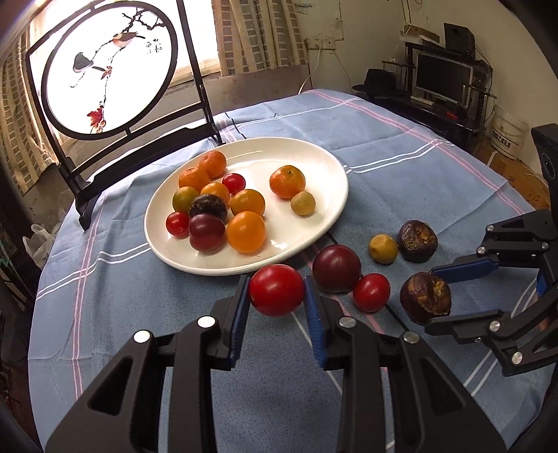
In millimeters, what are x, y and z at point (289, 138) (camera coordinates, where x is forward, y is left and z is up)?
(316, -22, 142)

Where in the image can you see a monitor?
(443, 78)

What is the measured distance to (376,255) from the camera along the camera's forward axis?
17.9cm

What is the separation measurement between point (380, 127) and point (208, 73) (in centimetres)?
88.6

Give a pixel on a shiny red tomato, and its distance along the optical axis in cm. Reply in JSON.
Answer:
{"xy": [277, 290], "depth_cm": 10.3}

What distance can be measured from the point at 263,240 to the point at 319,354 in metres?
0.140

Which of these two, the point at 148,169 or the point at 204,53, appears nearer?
the point at 148,169

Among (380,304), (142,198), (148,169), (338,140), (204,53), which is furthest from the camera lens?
(204,53)

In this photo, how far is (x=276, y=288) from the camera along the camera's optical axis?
10.3 centimetres

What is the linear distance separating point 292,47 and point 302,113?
585mm

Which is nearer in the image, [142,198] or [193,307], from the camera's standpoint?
[193,307]

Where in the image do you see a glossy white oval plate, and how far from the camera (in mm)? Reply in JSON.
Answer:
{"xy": [313, 181], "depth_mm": 274}

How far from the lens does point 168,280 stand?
20.4 cm

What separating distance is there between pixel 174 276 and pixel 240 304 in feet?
0.486

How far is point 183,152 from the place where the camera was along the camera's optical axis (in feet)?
1.452

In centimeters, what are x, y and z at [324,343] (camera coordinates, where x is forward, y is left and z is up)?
(7.1, -1.8, -4.3)

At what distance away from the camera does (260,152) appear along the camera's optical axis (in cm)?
33.3

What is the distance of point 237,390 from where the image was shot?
0.413ft

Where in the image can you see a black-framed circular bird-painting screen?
(108, 66)

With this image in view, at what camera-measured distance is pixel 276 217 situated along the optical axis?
0.241 m

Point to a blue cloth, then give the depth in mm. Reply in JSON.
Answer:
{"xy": [400, 167], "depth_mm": 290}

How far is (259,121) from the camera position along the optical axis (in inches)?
19.48
